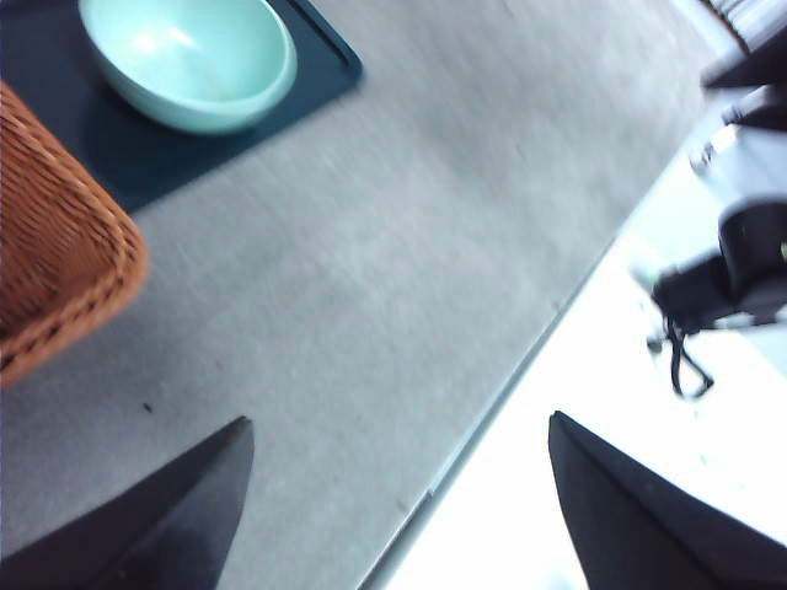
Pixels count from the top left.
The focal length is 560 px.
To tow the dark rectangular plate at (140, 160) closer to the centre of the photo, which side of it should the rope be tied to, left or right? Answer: Right.
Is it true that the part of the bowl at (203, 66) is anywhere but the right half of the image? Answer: Yes.
